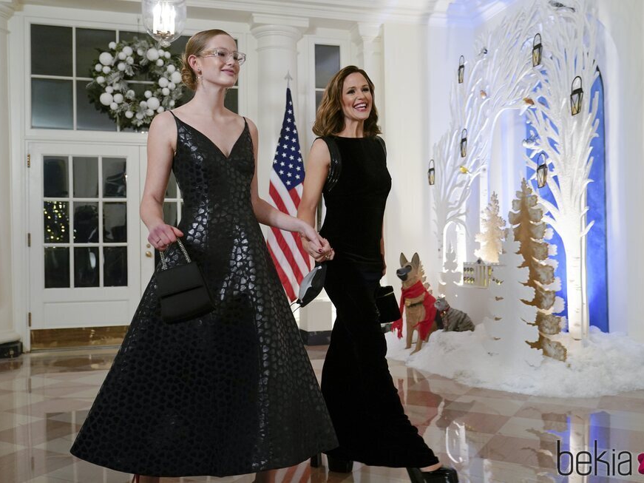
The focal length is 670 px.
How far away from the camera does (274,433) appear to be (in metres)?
1.84

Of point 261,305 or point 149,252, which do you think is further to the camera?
point 149,252

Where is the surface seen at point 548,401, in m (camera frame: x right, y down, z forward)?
(1.33, 0.93, 3.91)

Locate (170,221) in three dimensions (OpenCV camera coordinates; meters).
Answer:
(-1.52, -0.20, 6.73)

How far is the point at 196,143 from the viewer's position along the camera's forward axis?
6.60 ft

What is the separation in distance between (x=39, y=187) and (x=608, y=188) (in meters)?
5.09

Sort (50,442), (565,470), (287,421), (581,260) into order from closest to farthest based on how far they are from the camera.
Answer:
(287,421)
(565,470)
(50,442)
(581,260)

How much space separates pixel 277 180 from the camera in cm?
642

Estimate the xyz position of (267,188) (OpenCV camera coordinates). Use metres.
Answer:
(-0.57, -0.55, 7.00)

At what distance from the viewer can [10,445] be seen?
3.24 meters

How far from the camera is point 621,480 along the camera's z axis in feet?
8.42

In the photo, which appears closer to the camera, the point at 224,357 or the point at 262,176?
the point at 224,357

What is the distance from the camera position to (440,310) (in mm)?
5514

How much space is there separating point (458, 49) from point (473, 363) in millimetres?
3744

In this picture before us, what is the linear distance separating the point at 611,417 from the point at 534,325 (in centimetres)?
99

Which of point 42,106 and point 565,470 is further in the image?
point 42,106

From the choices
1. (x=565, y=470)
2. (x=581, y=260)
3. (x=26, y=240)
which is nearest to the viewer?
(x=565, y=470)

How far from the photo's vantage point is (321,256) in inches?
89.5

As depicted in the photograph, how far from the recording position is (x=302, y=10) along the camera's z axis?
665 centimetres

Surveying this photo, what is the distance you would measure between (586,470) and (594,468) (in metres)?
0.06

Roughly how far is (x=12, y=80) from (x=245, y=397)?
556 centimetres

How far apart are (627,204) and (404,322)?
6.67ft

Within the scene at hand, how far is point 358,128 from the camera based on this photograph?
2.60 m
